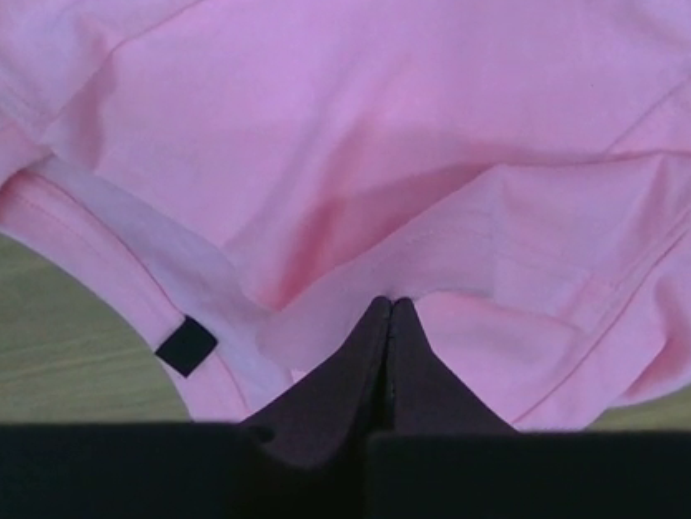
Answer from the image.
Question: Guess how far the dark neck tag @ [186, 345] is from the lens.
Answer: 0.251 m

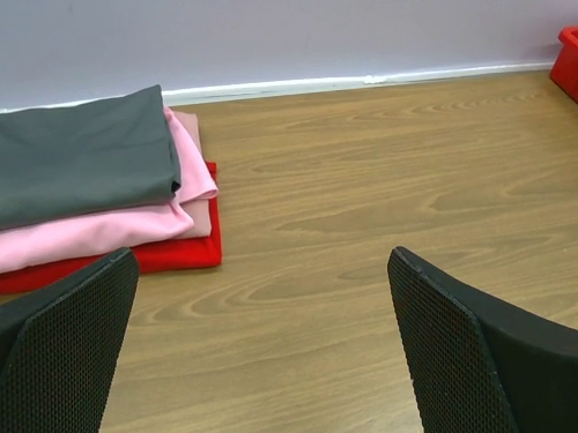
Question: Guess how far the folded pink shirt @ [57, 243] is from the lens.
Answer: 0.395 m

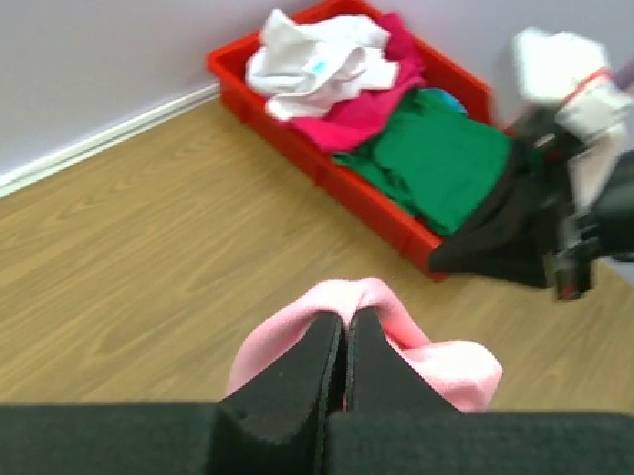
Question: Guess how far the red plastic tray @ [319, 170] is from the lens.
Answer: 0.708 m

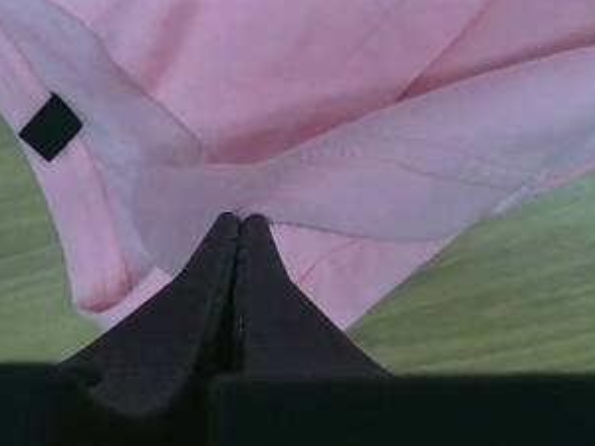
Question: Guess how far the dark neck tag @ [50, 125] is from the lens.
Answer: 0.280 m

